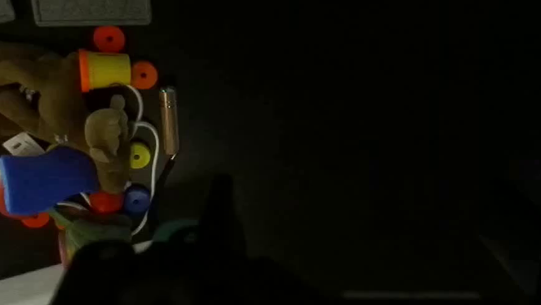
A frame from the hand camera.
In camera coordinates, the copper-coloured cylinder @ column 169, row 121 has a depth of twenty-three inches.
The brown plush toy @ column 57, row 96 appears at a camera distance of twenty inches.
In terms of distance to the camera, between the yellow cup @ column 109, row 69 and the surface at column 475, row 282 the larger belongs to the surface at column 475, row 282.
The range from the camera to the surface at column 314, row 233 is thirty inches.
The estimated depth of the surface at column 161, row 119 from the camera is twenty-three inches.
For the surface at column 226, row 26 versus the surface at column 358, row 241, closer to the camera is the surface at column 226, row 26.
